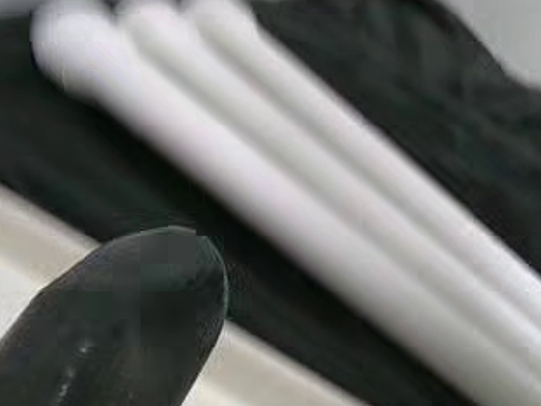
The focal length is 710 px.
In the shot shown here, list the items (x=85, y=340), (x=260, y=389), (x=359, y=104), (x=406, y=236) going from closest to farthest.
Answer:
(x=85, y=340) → (x=260, y=389) → (x=406, y=236) → (x=359, y=104)

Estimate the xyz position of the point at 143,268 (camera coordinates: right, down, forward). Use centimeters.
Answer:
(-1.4, 0.7, 8.3)

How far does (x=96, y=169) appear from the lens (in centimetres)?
35.2

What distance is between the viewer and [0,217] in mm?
289

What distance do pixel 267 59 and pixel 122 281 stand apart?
0.368 m

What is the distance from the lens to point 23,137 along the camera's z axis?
0.358 m

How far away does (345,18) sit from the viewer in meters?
0.601

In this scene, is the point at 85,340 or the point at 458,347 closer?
the point at 85,340

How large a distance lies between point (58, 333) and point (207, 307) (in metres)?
0.027

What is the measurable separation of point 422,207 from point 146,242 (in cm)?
28.6

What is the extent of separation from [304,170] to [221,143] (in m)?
0.044

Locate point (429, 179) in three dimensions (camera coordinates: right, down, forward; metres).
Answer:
(0.097, -0.014, 0.422)

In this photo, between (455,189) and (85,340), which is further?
(455,189)

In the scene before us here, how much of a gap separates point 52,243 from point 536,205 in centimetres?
29.2

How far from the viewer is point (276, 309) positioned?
0.306 m

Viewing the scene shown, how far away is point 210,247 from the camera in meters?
0.100

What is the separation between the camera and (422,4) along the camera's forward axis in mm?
663

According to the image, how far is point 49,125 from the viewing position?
371 millimetres

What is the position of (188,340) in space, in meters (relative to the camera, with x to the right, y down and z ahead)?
(-0.010, 0.017, 0.088)

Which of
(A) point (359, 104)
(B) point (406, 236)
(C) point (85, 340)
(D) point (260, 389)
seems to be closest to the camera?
(C) point (85, 340)

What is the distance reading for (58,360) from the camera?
0.066 m
